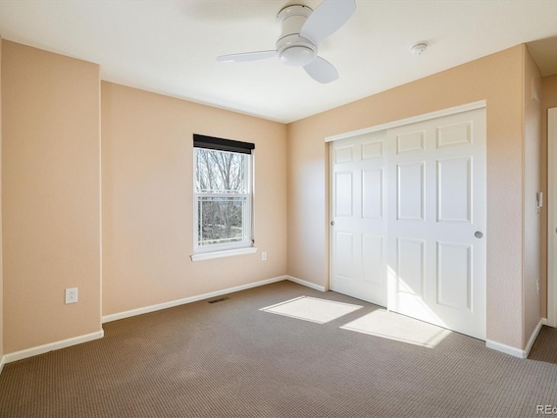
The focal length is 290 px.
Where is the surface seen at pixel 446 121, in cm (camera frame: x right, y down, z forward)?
(162, -85, 273)

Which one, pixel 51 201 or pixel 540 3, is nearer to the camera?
pixel 540 3

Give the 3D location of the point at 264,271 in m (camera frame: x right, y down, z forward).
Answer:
(-0.21, 0.94, 4.39)

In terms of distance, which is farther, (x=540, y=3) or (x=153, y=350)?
(x=153, y=350)

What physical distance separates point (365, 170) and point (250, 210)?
1728mm

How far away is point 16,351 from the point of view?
2339 mm

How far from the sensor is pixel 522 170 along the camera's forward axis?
2.23m

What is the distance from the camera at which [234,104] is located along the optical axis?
374cm

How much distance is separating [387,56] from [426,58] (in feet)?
1.14

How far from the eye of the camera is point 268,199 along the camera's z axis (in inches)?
174

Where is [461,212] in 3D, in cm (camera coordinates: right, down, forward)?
(171, 3, 264)

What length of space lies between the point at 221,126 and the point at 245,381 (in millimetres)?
3049

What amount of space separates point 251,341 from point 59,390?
4.52ft

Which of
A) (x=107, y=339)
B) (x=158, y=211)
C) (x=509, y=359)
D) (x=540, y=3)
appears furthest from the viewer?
(x=158, y=211)

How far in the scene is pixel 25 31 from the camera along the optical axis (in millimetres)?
2189

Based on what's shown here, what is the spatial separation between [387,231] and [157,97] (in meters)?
3.07

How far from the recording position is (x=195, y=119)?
369cm

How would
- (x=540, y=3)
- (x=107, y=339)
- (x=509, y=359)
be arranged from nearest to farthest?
1. (x=540, y=3)
2. (x=509, y=359)
3. (x=107, y=339)

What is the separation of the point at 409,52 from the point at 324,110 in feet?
5.39

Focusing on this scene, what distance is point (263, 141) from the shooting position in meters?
4.34

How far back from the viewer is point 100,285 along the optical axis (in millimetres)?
2710

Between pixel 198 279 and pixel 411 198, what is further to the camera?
pixel 198 279

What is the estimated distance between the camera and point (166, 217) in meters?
3.47
